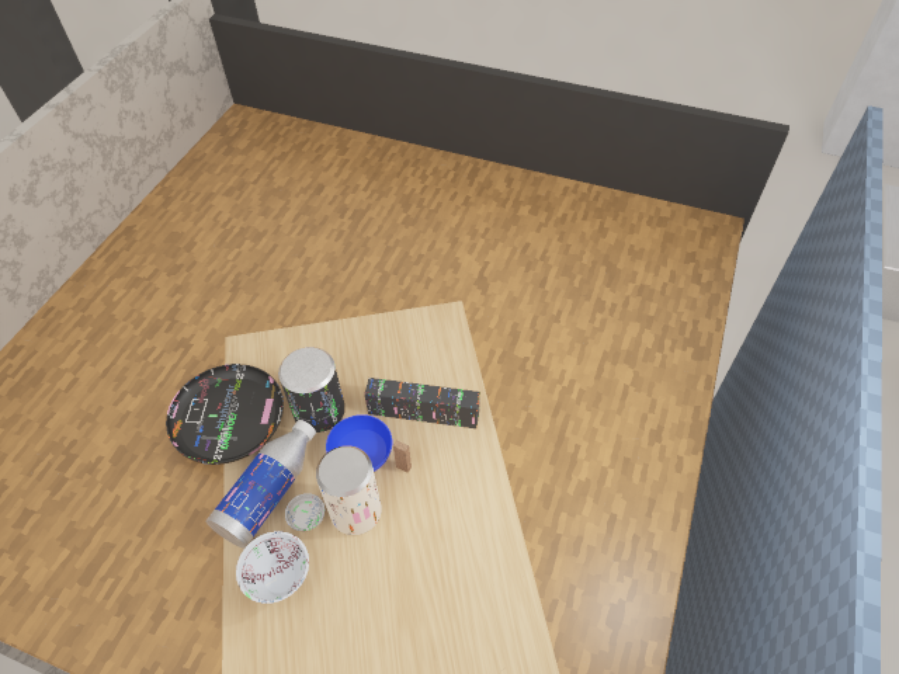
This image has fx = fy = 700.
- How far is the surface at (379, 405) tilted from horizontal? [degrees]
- 90°
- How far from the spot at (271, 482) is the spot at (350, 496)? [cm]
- 13.8 centimeters
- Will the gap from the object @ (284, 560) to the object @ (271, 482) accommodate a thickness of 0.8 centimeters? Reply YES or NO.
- YES
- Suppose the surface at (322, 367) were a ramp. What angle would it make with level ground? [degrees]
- 1°
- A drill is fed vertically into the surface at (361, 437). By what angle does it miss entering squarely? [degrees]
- 1°
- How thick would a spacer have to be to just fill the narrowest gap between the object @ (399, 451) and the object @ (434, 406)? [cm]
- 6.7 centimeters
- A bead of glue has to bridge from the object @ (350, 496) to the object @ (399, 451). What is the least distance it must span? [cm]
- 4.7 centimeters
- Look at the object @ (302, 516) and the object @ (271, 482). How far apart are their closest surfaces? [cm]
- 1.2 centimeters
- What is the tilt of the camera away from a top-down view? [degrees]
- 37°
